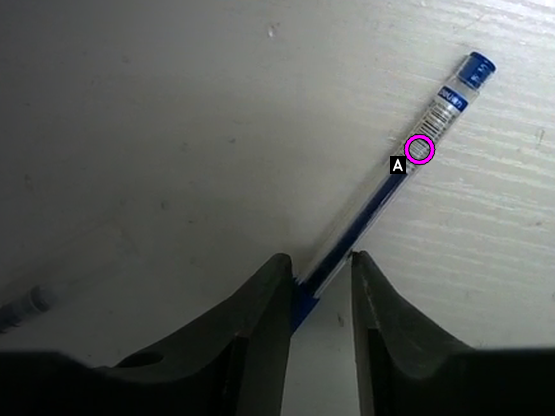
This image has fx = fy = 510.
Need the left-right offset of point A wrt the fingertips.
Right: 2.8 centimeters

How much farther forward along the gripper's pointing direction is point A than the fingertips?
2.2 centimeters

